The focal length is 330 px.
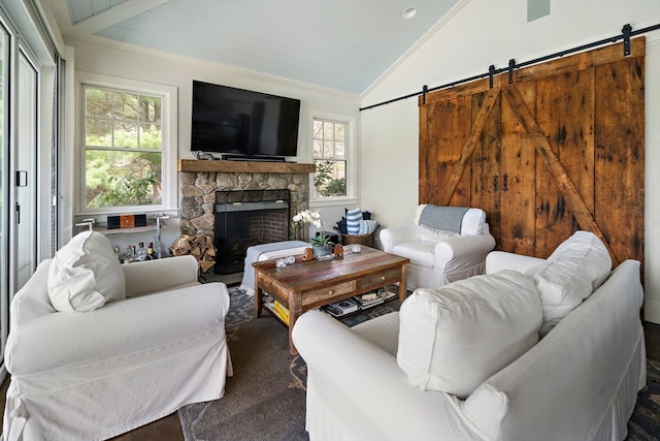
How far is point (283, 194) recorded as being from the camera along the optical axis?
4.66 metres

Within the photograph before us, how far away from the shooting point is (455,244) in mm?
3123

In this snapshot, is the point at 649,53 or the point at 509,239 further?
the point at 509,239

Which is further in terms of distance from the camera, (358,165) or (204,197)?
(358,165)

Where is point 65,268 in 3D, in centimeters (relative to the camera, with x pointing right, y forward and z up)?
(-117, 146, -21)

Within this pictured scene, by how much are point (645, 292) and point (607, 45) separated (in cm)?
223

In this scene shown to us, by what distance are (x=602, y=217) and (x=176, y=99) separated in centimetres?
458

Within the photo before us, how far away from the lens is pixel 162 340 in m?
1.59

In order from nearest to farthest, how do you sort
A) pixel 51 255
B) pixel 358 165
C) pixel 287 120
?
pixel 51 255
pixel 287 120
pixel 358 165

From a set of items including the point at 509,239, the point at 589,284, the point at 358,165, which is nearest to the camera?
the point at 589,284

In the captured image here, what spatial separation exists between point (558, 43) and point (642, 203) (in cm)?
172

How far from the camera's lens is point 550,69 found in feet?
10.9

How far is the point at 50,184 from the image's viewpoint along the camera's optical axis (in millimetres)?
2758

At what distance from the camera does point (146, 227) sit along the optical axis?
3.42 meters

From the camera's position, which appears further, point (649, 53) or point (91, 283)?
point (649, 53)

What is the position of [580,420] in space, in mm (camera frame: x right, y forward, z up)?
(789, 1042, -631)

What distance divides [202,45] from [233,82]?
59cm

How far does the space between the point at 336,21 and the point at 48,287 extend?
3.65 m

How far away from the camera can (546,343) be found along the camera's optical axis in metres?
0.96

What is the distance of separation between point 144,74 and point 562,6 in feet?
14.2

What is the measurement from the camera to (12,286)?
211 cm

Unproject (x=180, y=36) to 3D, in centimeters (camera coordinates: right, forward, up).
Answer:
(-157, 349, 194)

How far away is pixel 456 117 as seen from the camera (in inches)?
163
